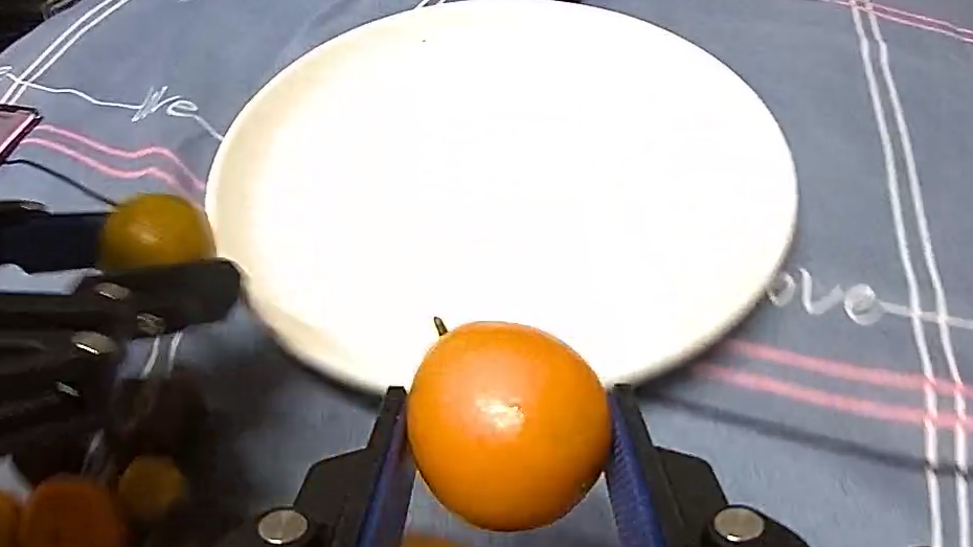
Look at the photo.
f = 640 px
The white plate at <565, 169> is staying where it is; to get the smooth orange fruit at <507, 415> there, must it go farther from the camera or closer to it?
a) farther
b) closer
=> a) farther
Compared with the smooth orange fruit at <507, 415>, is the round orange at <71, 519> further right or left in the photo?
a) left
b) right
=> a) left
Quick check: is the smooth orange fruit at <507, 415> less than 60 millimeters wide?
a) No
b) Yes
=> b) Yes
